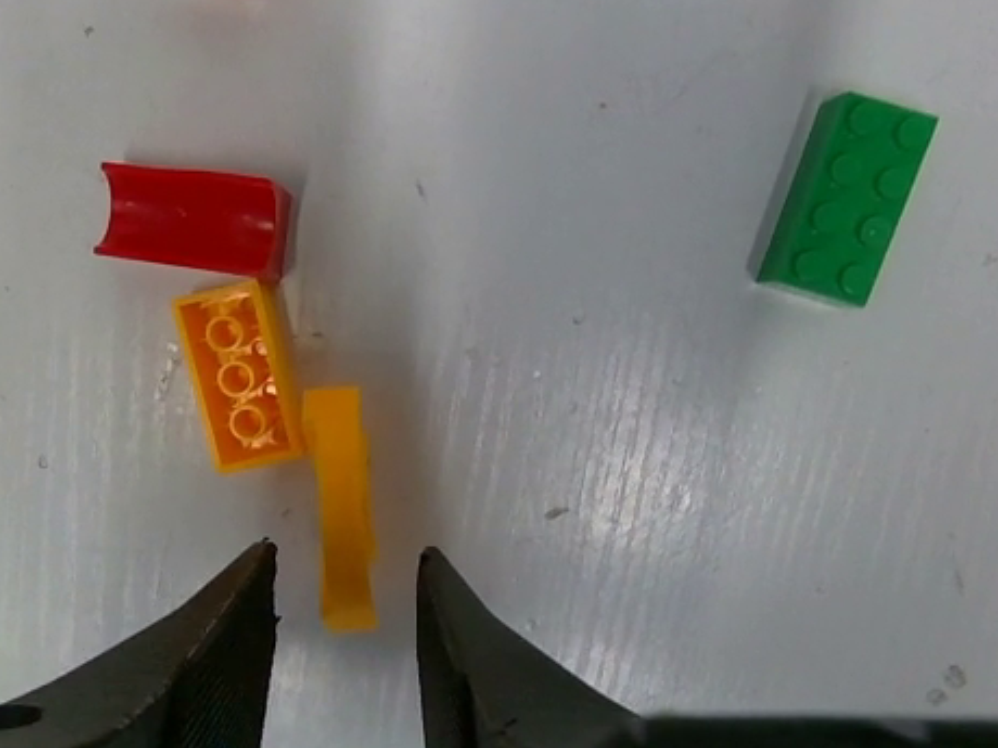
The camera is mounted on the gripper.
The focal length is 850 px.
Input: What's the distance from the claw tips to the thin orange lego at (341, 506)? (in mm)
Output: Approx. 10 millimeters
Input: lateral offset of the orange studded lego at (239, 378) from the gripper fingers? (in mm)
Output: 19 millimeters to the left
Input: how far is the green lego at (847, 196) in front of gripper along the direction its pointing
(in mm)
Output: Approx. 42 millimeters
Input: The red curved lego at (196, 217) sits on which side of the fingers, left or right?
Output: Left
Input: How far to go forward till I'm level with the orange studded lego at (239, 378)? (in mm)
Output: Approx. 27 millimeters
Input: how far in front of the tool tip is the red curved lego at (196, 217), along the approach
(in mm)
Output: Approx. 41 millimeters
Input: Does the green lego at (847, 196) appear on the left or right relative to the tool tip?
Output: Right
